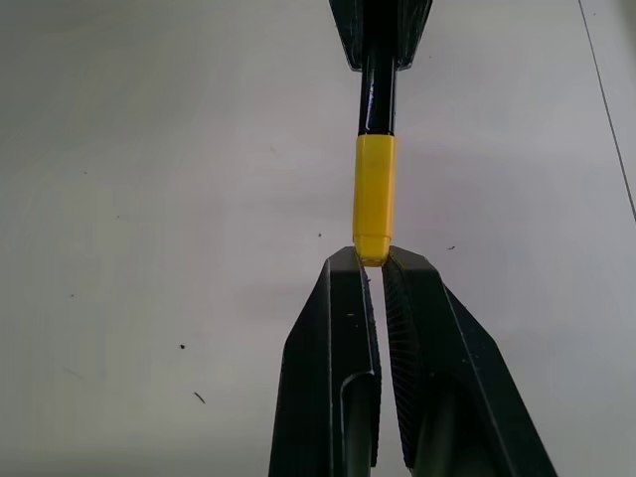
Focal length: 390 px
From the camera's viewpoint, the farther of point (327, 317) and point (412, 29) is point (412, 29).
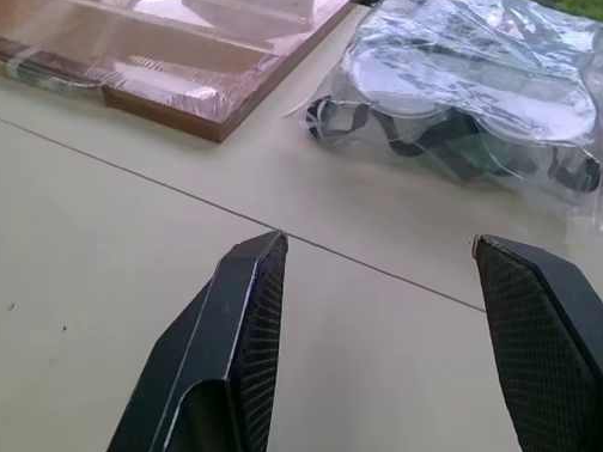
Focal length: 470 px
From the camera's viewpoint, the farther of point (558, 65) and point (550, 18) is point (550, 18).
